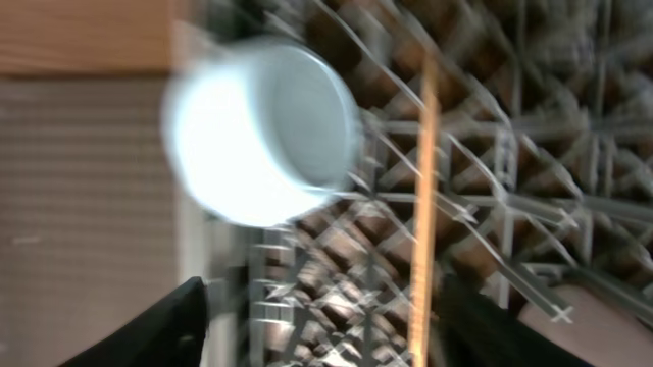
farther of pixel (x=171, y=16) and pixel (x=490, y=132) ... pixel (x=171, y=16)
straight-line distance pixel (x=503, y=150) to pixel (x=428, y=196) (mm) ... 66
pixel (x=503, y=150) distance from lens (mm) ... 252
